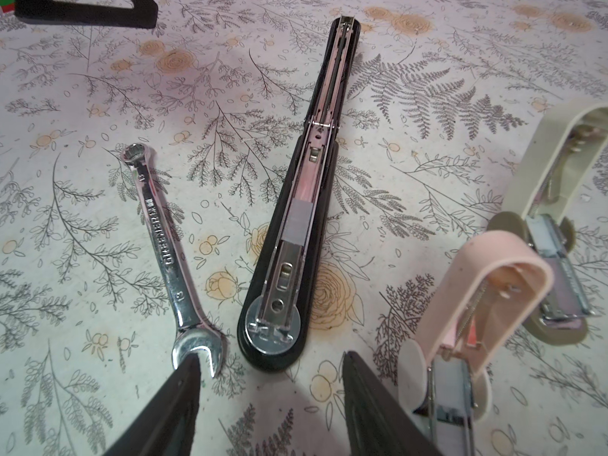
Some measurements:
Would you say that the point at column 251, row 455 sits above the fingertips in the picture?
No.

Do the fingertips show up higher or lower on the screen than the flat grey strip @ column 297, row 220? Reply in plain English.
The fingertips are lower in the frame.

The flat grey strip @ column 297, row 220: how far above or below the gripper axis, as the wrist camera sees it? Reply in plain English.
26 millimeters up.

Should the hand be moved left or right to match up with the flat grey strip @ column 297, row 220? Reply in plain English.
Looks like right.

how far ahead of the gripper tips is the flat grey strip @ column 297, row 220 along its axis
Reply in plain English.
The flat grey strip @ column 297, row 220 is 60 millimeters ahead.

